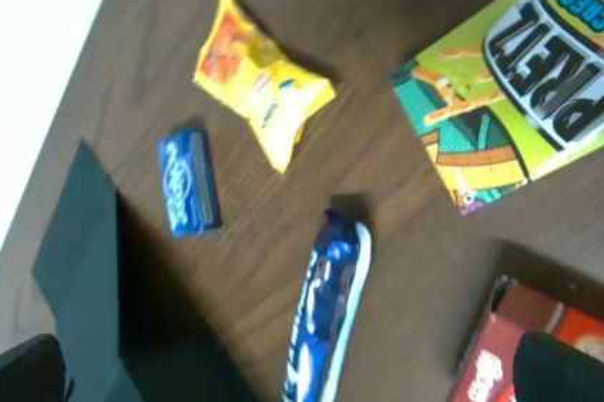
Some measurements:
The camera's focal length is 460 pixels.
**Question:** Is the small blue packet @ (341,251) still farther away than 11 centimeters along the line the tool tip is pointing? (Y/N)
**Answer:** Y

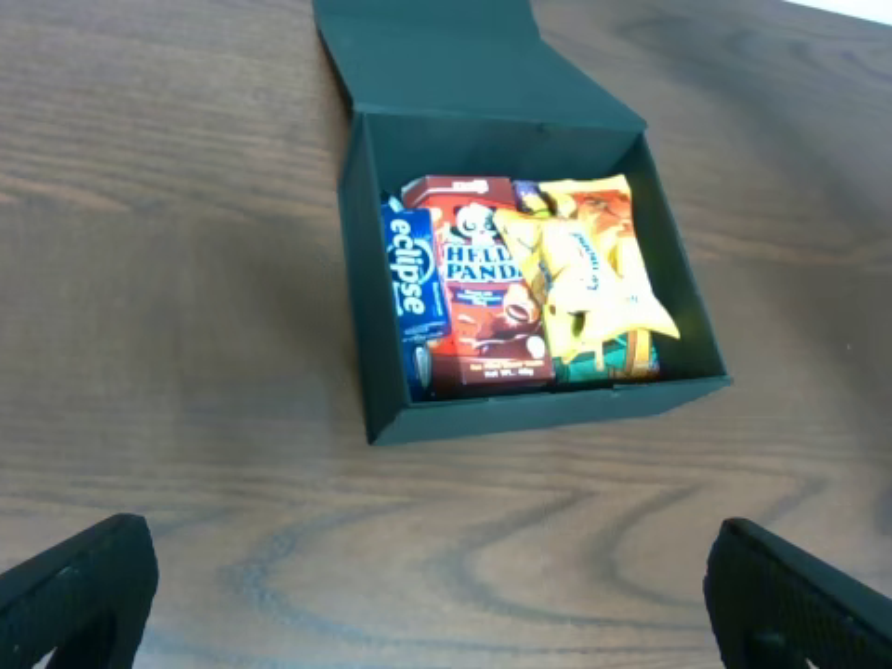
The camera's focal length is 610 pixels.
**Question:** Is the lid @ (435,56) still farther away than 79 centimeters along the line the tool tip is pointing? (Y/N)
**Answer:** N

